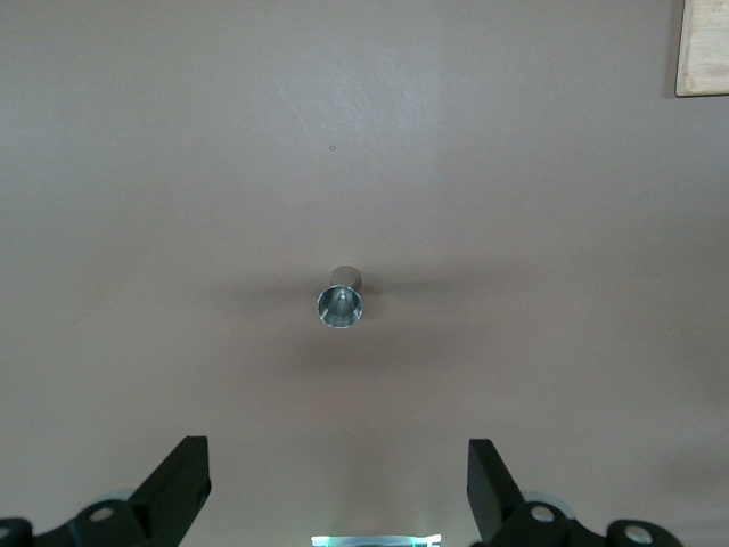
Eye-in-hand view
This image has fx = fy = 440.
Input: depth of the spot at pixel (465, 523)
Output: about 66.7 cm
Input: need distance the spot at pixel (146, 135) to the spot at pixel (632, 199)
Output: about 60.7 cm
Input: camera to the spot at pixel (9, 348) distance pls
Output: about 59.8 cm
Input: What's the depth of the spot at pixel (584, 207) in this frame?
Output: about 55.3 cm
